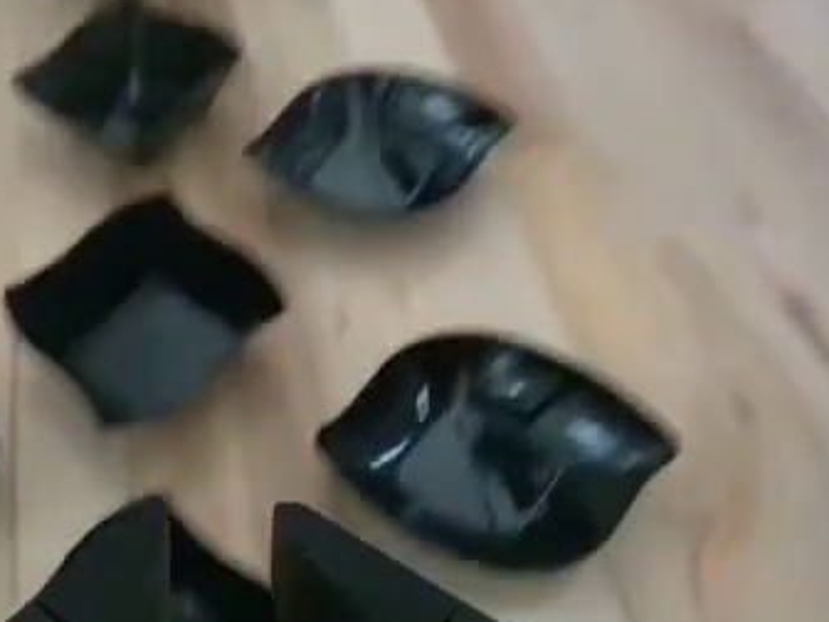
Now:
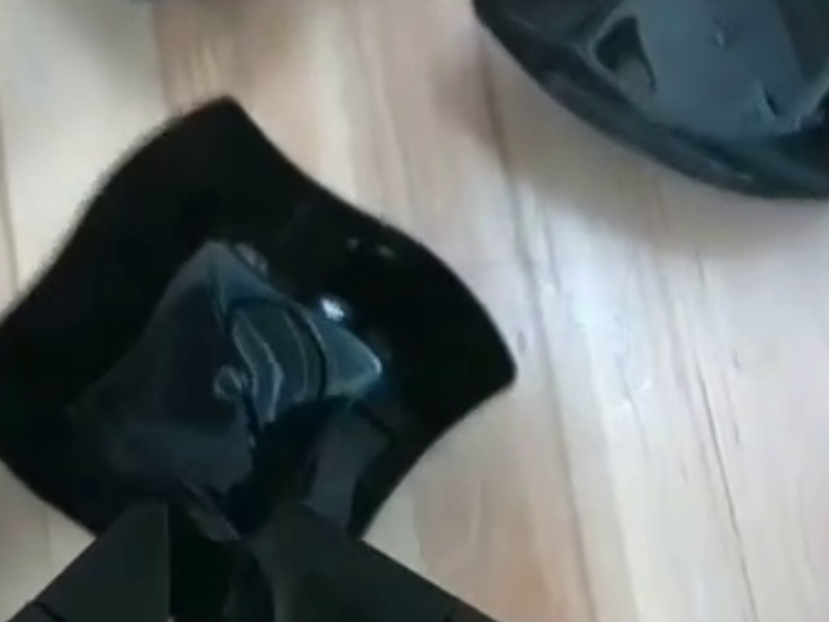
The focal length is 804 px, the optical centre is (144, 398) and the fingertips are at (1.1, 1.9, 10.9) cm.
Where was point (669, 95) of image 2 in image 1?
[440, 500]
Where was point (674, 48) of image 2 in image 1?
[443, 474]
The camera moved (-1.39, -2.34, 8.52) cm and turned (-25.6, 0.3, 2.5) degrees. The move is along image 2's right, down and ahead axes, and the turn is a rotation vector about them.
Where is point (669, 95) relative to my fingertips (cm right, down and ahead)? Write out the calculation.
Same point in image 1: (440, 500)
Lens distortion: small
Corrected for the turn = (440, 500) rotated by (25.6, -0.3, -2.5) degrees = (446, 117)
Shift in x = 446 - 669 = -223 px
Pixels from centre = 446 - 144 = 302 px
Depth = (focal length * move right - pixels from centre * move ahead) / shift = (804 * (-1.39) - 302 * 8.52) / (-223) = (-1117.56 - 2573.04) / (-223) = -3690.6 / (-223) = 16.5 cm
Right of the camera = (x - centre x) * depth / focal length = (669 - 144) * 16.5 / 804 = 10.8 cm
Down from the camera = (y - centre y) * depth / focal length = (95 - 398) * 16.5 / 804 = -6.2 cm
Offset = (right, down, depth) - fingertips = (10.8, -6.2, 16.5) - (1.1, 1.9, 10.9) = (9.7, -8.1, 5.6) cm
Would closing now pinch that exact spot? no
